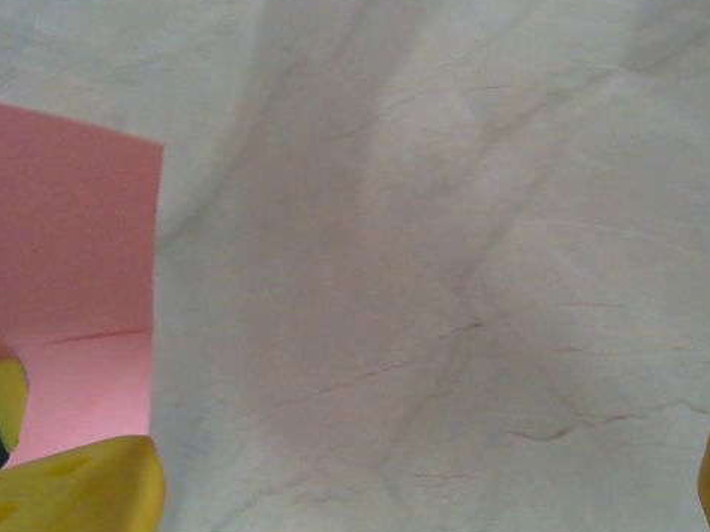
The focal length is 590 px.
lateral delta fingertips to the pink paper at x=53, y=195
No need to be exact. Left by 6 inches.
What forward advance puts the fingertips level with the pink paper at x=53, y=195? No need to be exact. 6 inches.
